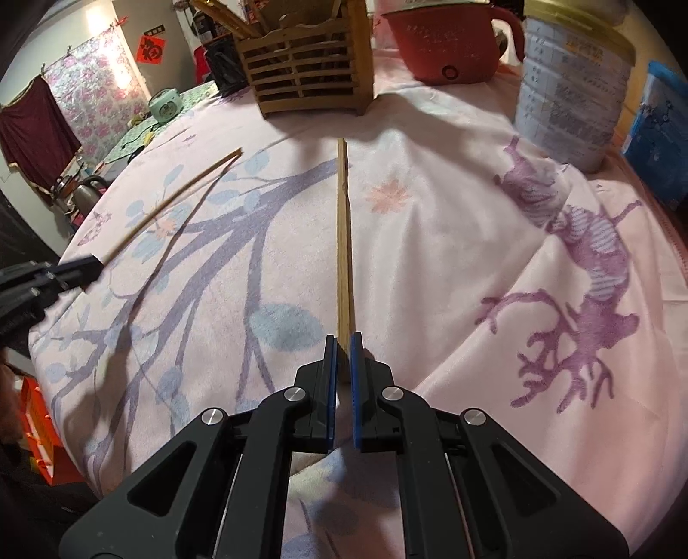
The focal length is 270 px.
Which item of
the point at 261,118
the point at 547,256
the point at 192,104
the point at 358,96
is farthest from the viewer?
the point at 192,104

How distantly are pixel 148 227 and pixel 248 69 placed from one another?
0.22 m

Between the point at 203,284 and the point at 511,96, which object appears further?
the point at 511,96

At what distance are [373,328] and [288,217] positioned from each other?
0.10 metres

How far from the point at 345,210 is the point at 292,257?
0.05 m

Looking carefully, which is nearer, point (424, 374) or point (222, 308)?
point (424, 374)

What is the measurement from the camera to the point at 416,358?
12.0 cm

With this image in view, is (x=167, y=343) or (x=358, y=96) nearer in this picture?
(x=167, y=343)

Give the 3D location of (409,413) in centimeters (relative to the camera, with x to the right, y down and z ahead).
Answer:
(1.9, 4.1, 6.9)

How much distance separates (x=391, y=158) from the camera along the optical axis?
20.3cm

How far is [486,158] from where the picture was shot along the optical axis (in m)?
0.19

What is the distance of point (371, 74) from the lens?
250 mm

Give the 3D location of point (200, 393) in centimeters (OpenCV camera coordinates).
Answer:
(-8.2, 6.7, 12.3)

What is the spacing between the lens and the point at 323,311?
141 millimetres

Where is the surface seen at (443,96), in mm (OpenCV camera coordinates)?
(128, -231, 268)

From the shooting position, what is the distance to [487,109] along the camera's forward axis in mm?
241

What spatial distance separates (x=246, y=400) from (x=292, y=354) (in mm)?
36

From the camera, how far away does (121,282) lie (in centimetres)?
18.0

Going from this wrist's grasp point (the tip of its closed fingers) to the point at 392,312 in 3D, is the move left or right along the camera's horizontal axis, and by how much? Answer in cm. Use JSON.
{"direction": "right", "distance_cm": 2.3}

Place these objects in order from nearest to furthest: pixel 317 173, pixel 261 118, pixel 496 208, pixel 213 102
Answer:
pixel 496 208 → pixel 317 173 → pixel 261 118 → pixel 213 102

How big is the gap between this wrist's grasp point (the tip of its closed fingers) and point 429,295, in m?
0.05

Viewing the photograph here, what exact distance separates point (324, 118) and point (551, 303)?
28.4 centimetres

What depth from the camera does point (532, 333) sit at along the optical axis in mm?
113

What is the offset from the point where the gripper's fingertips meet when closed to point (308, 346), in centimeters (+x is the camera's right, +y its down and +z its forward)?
(-2.0, 0.0, 0.3)

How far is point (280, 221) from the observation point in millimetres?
183

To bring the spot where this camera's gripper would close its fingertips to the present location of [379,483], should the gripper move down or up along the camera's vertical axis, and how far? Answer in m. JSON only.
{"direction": "down", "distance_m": 0.056}

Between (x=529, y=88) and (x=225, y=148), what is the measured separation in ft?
1.15
